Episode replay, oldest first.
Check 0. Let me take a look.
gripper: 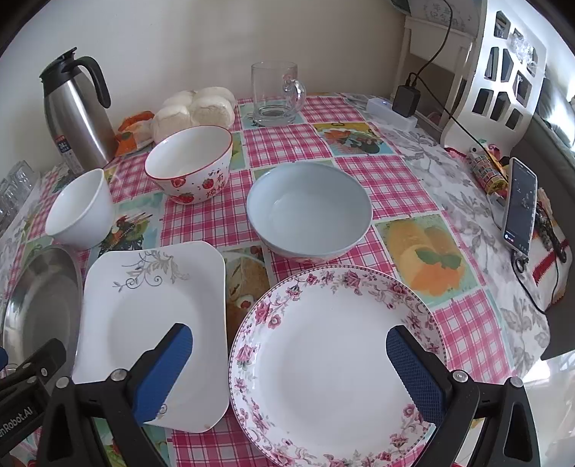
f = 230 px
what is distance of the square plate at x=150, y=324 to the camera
184 mm
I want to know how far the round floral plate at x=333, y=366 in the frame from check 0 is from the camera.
170 mm
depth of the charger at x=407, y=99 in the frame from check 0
381 mm
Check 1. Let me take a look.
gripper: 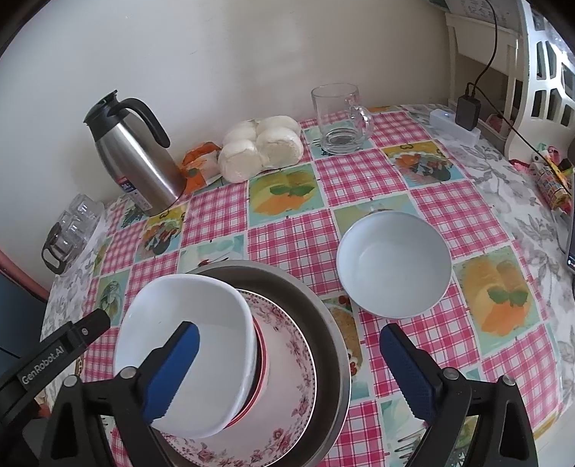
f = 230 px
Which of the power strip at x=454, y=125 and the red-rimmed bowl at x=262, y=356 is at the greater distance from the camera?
the power strip
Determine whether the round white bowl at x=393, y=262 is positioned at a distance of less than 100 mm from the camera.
no
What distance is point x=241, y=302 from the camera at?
135 mm
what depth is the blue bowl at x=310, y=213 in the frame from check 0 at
238 mm
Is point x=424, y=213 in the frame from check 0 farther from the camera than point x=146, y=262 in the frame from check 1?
no
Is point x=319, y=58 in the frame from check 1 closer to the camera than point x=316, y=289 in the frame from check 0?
no
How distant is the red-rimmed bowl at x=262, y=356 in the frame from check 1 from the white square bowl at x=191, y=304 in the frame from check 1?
70 mm
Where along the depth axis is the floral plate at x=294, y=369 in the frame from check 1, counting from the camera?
178 mm
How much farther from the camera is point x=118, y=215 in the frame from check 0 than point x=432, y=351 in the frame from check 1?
93 mm
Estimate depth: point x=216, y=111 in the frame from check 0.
342 mm
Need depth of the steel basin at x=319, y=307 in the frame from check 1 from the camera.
187 mm
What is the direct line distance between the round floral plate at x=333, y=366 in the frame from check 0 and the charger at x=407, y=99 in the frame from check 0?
492 mm
